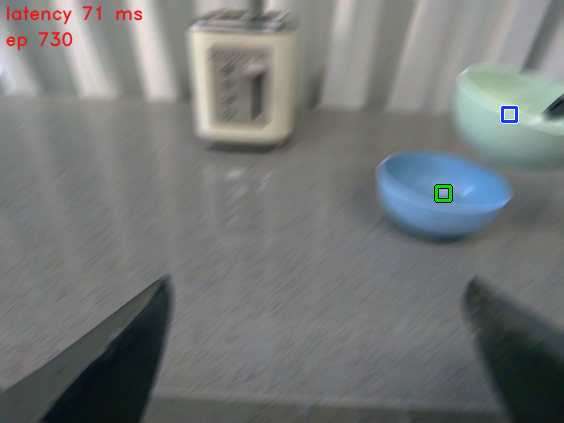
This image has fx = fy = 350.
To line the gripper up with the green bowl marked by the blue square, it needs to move 18.8 cm to the right.
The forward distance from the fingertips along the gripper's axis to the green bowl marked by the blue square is 22.6 cm.
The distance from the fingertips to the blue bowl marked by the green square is 38.3 cm.
